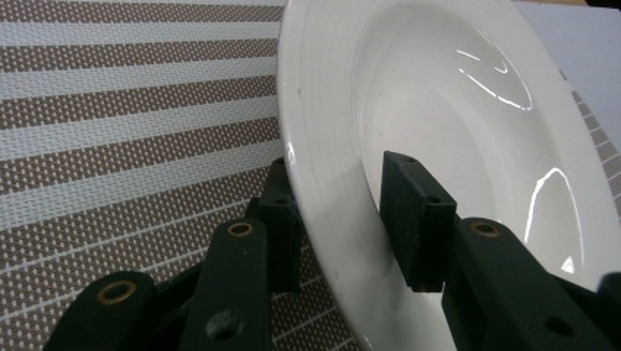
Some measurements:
Input: What's the distance to the spot at pixel column 615, row 145 from the camera position? No need to be exact.
Output: Estimated at 0.27 m.
Input: What's the distance to the spot at pixel column 330, row 56 from the camera position? No need to be exact.
Output: Estimated at 0.11 m.
Input: What's the distance to the plate @ column 456, row 110 from the camera position? No need to be exact.
Output: Estimated at 0.18 m.
Input: What's the distance to the spot at pixel column 601, row 183 from the camera position? No need to be exact.
Output: Estimated at 0.17 m.
Input: What's the distance to the spot at pixel column 343, row 187 from the camera position? No need to be exact.
Output: Estimated at 0.09 m.
